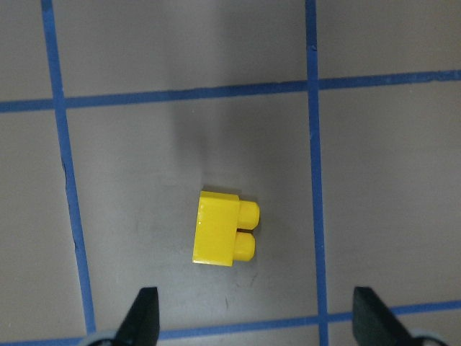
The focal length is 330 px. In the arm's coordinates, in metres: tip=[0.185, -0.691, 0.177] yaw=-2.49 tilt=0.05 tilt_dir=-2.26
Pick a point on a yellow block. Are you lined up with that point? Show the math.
Yellow block: at (218, 245)
Going straight down, the gripper lands at: (239, 222)
Gap right in the picture ≈ -0.020 m
Gap up in the picture ≈ -0.019 m
Picture right, in the arm's axes = (cos(yaw), sin(yaw)) = (cos(-2.49), sin(-2.49)) = (-0.795, -0.606)
Picture up, in the arm's axes = (-sin(yaw), cos(yaw)) = (0.606, -0.795)
Move = gap right × picture right + gap up × picture up = -0.020 × (-0.795, -0.606) + (-0.019) × (0.606, -0.795) = (0.004, 0.027) m
New position = tip + move = (0.185, -0.691) + (0.004, 0.027) = (0.189, -0.664) m
Length of the move = √(0.004² + 0.027²) = 0.027 m
Lined up (within 0.02 m)? 0.027 ≥ 0.02, so no
